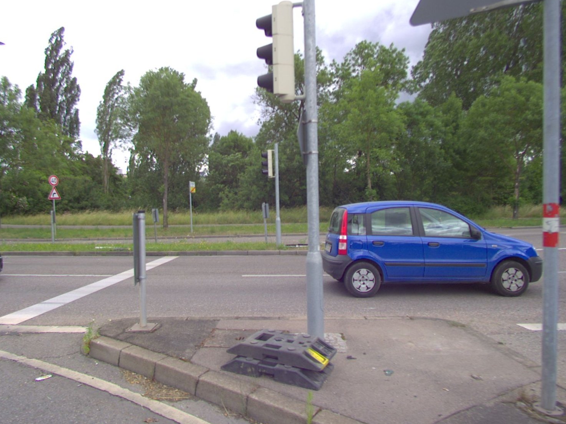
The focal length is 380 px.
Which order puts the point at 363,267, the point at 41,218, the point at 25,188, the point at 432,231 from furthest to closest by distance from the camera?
the point at 25,188 → the point at 41,218 → the point at 432,231 → the point at 363,267

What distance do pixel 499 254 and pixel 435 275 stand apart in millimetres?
1015

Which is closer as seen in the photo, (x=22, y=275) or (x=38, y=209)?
(x=22, y=275)

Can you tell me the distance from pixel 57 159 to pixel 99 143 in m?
19.4

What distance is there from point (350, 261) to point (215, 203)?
44.1 metres

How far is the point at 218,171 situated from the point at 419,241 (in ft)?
139

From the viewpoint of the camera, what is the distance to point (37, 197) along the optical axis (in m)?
37.7

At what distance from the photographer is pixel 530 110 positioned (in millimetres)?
24633

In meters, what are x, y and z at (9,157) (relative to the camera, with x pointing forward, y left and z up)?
(21.56, 16.46, 3.18)

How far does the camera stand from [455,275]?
6246 millimetres

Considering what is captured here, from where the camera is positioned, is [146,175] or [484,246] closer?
[484,246]

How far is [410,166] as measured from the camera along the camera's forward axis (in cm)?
3194

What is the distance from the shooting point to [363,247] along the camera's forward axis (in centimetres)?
614

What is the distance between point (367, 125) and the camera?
22356 mm

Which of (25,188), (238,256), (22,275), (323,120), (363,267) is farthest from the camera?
(25,188)

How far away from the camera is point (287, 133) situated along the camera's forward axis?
3559 centimetres

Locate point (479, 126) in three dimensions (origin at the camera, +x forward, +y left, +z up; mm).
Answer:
(26597, -12856, 5500)

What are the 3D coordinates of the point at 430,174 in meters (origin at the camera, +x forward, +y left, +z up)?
(31.97, -11.68, 2.97)

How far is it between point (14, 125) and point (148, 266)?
1744 cm

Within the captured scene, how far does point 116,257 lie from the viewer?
12139 mm

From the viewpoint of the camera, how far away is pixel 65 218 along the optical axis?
31551mm

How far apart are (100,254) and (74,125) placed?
5761cm

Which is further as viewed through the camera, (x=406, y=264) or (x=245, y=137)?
(x=245, y=137)
